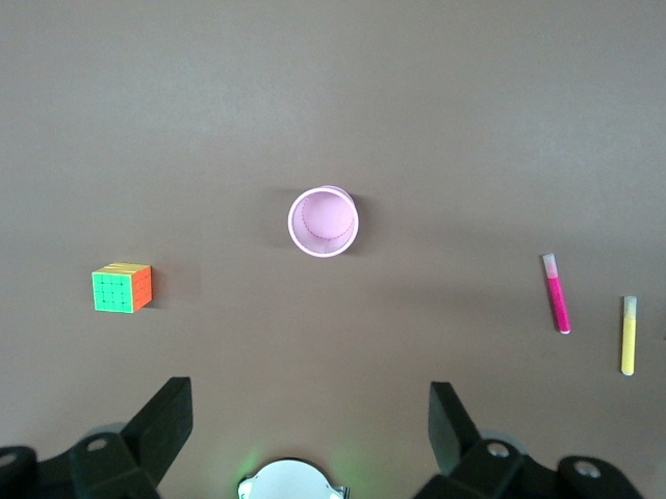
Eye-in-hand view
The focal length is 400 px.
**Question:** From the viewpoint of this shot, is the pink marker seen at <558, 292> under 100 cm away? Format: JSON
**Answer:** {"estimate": true}

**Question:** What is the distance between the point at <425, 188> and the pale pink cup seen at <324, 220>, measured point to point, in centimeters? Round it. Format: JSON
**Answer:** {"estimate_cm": 16}

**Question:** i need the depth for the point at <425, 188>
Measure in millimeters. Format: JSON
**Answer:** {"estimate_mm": 595}

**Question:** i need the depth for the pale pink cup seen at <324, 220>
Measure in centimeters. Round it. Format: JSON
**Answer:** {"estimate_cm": 60}

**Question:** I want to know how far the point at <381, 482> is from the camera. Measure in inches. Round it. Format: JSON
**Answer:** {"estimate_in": 28}

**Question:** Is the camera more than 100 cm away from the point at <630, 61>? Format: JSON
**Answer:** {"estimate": false}

